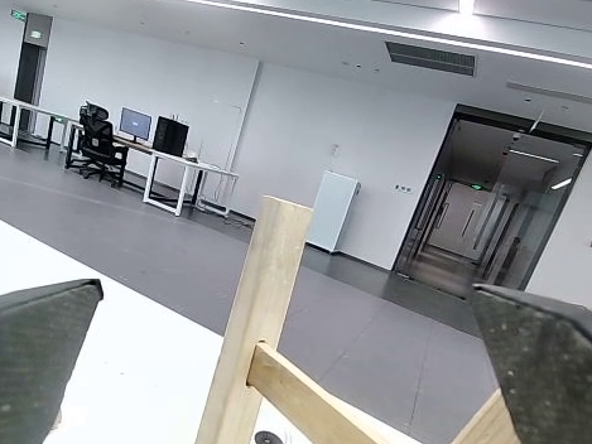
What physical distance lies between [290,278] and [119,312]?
371 millimetres

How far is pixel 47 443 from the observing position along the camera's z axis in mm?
270

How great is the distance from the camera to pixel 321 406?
0.642 ft

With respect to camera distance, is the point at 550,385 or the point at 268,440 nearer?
the point at 550,385

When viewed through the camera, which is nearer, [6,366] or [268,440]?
[6,366]

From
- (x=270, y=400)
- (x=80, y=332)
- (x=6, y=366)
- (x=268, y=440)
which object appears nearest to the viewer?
(x=6, y=366)

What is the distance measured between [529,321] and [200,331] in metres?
0.511

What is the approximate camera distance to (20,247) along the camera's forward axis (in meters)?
0.618

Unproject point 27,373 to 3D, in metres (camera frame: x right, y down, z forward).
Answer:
(-0.047, 0.026, 0.063)

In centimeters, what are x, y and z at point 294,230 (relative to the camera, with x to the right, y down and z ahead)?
(-0.1, 0.5, 23.7)

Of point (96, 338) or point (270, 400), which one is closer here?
point (270, 400)

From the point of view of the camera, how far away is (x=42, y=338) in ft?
0.222

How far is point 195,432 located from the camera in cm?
33.1

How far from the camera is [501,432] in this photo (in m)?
0.143

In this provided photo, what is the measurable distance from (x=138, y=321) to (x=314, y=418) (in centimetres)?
38.2

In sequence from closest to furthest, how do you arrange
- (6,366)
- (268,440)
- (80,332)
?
(6,366), (80,332), (268,440)

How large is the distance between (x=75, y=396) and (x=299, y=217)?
0.896 feet

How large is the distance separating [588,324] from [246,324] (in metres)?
0.186

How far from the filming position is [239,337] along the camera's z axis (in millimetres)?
222

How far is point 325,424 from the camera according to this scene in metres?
0.192

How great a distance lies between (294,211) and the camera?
23.6 cm

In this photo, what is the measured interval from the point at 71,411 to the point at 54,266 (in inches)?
13.55

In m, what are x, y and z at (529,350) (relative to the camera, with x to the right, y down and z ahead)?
(0.043, 0.024, 0.069)
